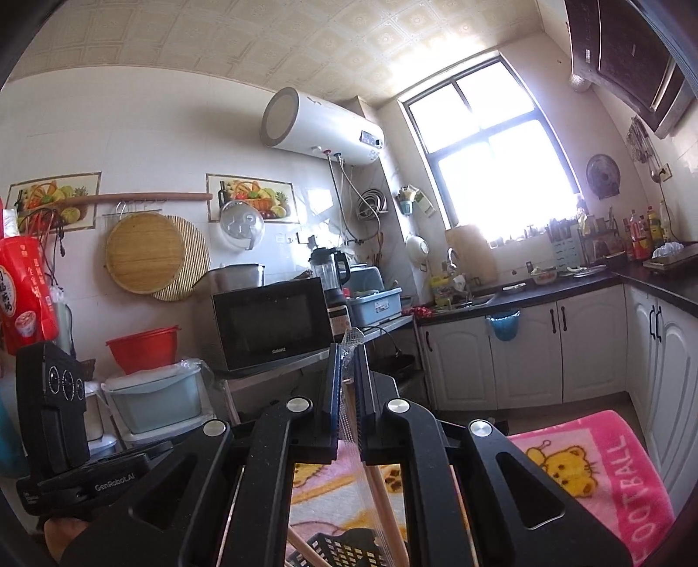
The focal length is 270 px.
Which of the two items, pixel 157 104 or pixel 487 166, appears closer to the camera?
pixel 157 104

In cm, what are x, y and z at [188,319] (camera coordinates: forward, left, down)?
(102.1, 69.2, 14.3)

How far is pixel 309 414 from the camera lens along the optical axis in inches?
3.04

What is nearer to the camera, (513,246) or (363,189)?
(513,246)

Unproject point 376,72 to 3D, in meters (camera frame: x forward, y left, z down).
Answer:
(1.745, -0.256, -1.842)

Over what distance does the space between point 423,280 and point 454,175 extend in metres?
0.95

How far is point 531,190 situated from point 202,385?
2.29 m

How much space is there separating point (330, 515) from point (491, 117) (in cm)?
259.3

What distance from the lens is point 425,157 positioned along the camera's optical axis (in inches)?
82.53

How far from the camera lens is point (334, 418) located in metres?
0.08

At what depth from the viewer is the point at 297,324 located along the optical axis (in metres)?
0.92

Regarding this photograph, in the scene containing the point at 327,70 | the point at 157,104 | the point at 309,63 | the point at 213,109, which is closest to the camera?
the point at 157,104

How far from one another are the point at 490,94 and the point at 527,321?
1.93 metres

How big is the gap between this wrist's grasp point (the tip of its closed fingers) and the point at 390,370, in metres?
1.41

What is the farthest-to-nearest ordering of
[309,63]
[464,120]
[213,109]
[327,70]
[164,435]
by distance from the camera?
[464,120]
[327,70]
[309,63]
[213,109]
[164,435]

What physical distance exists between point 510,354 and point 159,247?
181.4cm

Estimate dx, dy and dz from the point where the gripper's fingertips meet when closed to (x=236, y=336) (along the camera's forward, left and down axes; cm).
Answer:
(69.2, 36.4, 12.6)

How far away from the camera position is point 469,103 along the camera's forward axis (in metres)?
1.78

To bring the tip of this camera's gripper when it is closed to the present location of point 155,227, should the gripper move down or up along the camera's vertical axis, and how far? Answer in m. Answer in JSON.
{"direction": "up", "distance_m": 0.302}

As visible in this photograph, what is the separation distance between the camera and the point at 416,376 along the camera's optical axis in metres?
1.49

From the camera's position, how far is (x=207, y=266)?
113.1 cm

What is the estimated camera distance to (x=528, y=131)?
1.48 metres

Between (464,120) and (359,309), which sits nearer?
(359,309)

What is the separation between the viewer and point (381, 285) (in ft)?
5.65

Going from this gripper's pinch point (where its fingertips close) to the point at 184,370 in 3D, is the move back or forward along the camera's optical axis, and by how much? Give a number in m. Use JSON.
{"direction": "forward", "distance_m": 0.535}

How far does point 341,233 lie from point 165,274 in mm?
1233

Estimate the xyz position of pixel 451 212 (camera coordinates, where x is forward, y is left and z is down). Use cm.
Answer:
(205.0, -87.5, -62.0)
